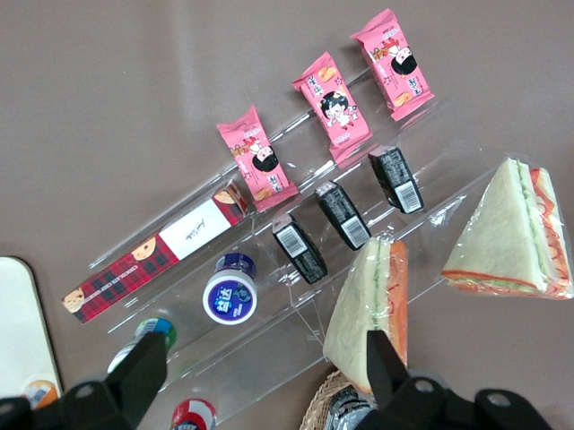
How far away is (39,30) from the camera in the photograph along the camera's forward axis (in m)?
0.45

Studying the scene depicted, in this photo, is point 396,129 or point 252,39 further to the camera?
point 396,129

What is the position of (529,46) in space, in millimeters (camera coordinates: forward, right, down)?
(484, 337, -240)

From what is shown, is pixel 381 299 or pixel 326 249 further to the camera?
pixel 326 249

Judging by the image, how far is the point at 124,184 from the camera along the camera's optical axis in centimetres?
48.9

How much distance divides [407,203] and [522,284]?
131 millimetres

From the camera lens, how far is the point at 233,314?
0.36 m

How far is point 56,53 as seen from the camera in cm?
45.2

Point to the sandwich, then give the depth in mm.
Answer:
(372, 305), 322 mm

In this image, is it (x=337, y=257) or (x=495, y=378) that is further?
(x=495, y=378)

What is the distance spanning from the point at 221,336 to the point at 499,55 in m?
0.57

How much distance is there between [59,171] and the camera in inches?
18.94

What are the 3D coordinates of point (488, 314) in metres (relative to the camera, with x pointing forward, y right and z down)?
(0.562, 0.324, 0.163)

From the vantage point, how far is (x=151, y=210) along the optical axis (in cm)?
49.8

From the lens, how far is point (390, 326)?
0.31 m

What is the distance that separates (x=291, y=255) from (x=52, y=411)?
289 mm

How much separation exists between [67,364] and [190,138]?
40.5 cm

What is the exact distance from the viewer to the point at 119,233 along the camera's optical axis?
50.2cm
